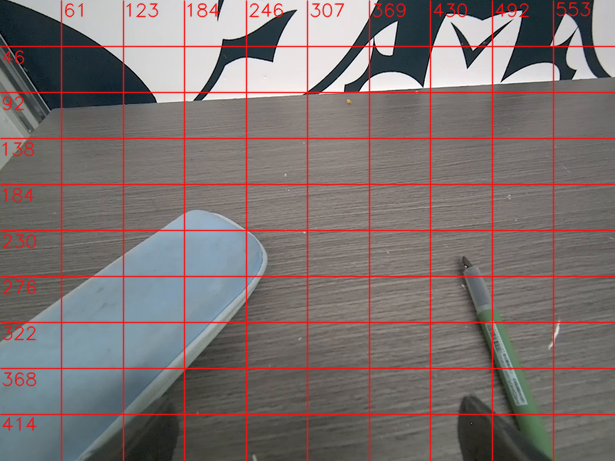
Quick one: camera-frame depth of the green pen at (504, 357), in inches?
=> The depth of the green pen at (504, 357) is 6.5 inches.
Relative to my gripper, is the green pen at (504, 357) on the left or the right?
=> To reach the green pen at (504, 357), the hand has to go right.
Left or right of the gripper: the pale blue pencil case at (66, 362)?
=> Aligning the TCP with the pale blue pencil case at (66, 362) requires a shift to the left.
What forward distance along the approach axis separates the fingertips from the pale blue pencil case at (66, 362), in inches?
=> The pale blue pencil case at (66, 362) lies ahead of the gripper tips, along the gripper axis, by 1.3 inches.
